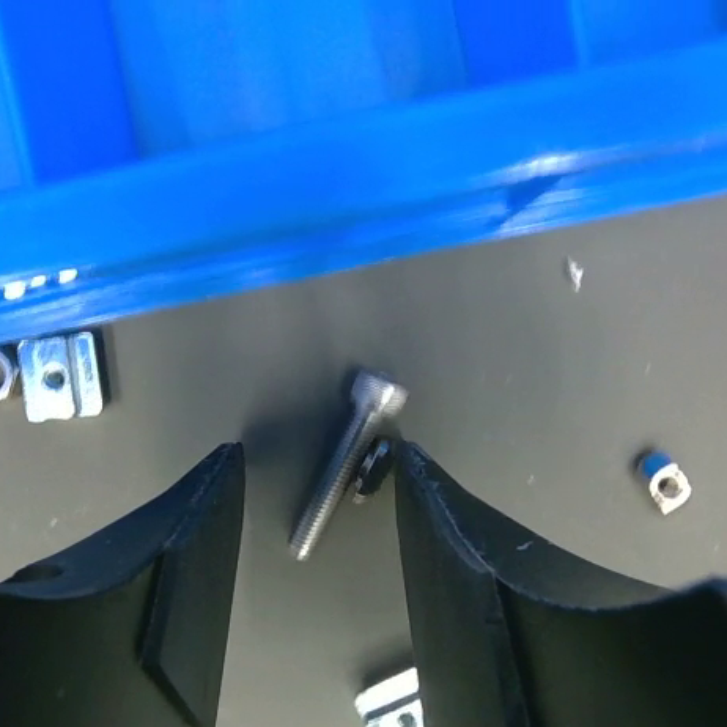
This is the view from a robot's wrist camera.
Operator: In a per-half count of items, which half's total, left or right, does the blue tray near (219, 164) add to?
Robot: left
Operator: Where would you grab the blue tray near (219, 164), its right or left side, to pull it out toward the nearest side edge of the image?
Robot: left
